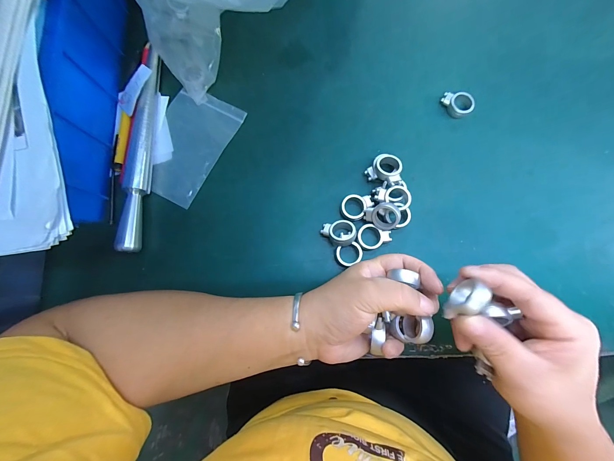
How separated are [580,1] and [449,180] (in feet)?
0.985

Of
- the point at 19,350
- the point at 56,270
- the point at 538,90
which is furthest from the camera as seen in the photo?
the point at 538,90

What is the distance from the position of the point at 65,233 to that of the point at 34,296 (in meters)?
0.142

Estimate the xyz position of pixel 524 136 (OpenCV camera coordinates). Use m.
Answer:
(0.242, -0.104, 0.288)

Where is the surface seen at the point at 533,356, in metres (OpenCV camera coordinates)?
(0.146, 0.081, 0.167)

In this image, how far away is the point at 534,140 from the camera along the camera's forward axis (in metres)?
0.287

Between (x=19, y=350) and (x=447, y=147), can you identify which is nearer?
(x=19, y=350)

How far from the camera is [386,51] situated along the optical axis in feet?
0.993

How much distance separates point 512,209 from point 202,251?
33.2 cm

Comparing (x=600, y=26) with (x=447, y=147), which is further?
(x=600, y=26)

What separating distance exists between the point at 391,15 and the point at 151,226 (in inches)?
14.45

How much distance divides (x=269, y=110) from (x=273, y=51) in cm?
7.4

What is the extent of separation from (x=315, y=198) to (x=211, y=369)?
178 mm

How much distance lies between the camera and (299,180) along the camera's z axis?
0.906 ft

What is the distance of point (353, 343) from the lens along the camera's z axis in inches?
8.31

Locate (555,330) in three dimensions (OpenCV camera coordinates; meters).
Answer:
(0.159, 0.064, 0.166)

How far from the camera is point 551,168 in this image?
283mm

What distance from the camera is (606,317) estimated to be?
0.838 ft

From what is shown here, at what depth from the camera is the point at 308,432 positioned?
0.192m

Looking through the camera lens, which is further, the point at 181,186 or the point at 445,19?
the point at 445,19

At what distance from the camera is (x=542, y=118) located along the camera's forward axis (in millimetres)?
294

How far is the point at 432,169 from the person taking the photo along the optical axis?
28.0 cm

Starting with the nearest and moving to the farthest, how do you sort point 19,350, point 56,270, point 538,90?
point 19,350 < point 56,270 < point 538,90
